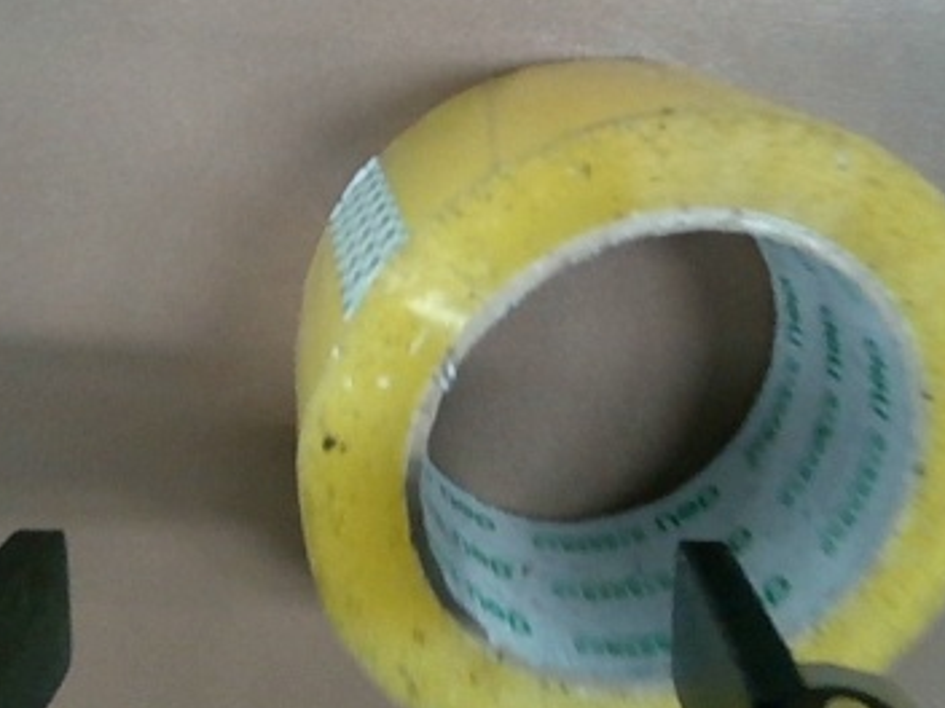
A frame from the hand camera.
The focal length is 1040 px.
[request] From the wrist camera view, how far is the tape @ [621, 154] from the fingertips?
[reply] Approx. 8.2 centimetres.
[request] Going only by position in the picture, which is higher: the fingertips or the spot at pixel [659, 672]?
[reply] The fingertips.
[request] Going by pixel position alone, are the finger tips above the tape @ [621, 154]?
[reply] No.
